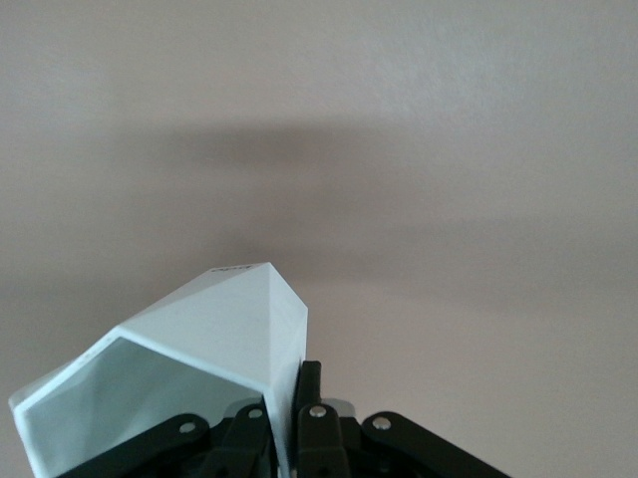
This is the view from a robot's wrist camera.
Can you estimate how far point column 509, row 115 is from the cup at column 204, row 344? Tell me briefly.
Roughly 24.5 centimeters in a straight line.

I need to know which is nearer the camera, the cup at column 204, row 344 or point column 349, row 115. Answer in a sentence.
The cup at column 204, row 344 is closest.

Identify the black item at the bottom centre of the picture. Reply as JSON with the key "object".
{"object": "robot gripper"}

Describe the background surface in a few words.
A plain, pale beige-grey surface with soft shadows

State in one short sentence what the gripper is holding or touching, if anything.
The gripper is holding a white, angular, hollow object by its thin wall.

